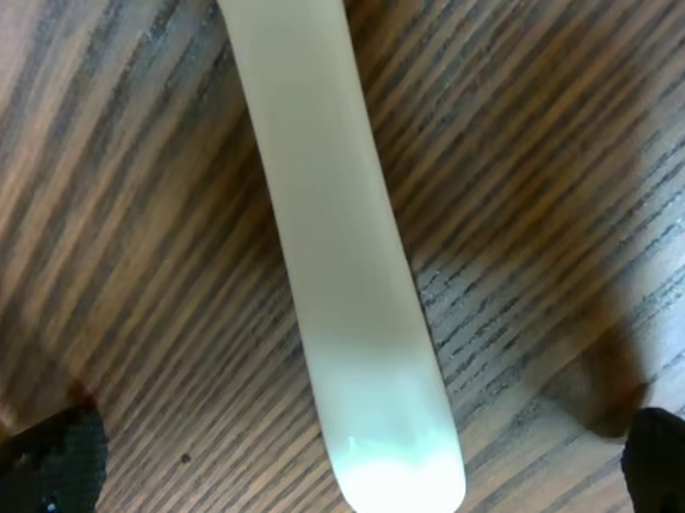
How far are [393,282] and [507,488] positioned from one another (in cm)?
5.7

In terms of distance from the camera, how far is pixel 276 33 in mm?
61

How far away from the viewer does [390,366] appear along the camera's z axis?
0.083m

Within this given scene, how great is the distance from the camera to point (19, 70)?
6.5 centimetres

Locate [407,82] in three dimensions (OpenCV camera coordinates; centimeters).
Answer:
(0.8, -2.1, 6.6)

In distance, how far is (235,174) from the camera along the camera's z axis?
0.072m

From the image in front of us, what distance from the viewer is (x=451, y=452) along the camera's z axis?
9.2 cm

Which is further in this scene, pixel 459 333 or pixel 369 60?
pixel 459 333

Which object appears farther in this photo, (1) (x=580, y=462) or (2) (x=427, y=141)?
(1) (x=580, y=462)

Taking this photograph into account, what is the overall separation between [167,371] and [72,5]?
2.18 inches

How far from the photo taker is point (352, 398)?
3.40 inches

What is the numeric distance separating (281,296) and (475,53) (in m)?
0.043

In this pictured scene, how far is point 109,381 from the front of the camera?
0.092 meters

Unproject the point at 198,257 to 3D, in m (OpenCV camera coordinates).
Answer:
(-0.020, 0.000, 0.079)

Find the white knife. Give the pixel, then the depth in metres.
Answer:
[323, 221], 0.074 metres

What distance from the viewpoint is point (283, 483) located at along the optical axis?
106 mm

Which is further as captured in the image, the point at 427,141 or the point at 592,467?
the point at 592,467

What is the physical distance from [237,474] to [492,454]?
0.156ft
